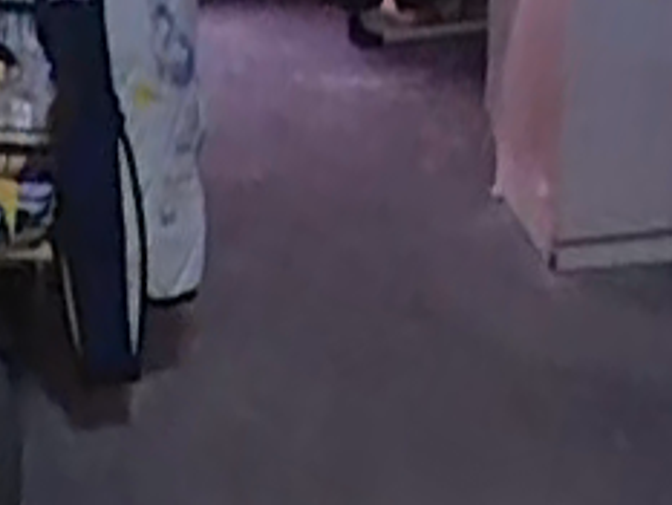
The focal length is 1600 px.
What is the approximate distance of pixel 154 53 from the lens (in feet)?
7.312

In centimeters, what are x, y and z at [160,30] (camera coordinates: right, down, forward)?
(-24.3, -30.6, 220.8)

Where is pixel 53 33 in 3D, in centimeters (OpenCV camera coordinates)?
(-36.2, -28.1, 204.5)

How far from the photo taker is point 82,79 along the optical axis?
2122 millimetres

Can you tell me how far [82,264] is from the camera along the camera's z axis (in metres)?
2.372

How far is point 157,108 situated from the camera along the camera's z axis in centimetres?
232.7

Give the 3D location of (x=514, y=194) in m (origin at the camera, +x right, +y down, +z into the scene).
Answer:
(0.319, -0.103, 2.914)

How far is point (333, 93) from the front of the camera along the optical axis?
9.538 ft

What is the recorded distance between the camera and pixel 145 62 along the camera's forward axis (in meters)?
2.232

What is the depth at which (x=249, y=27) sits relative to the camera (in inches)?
103.59

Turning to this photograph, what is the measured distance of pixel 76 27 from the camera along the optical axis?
2051 millimetres

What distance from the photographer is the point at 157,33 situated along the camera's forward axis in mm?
2211
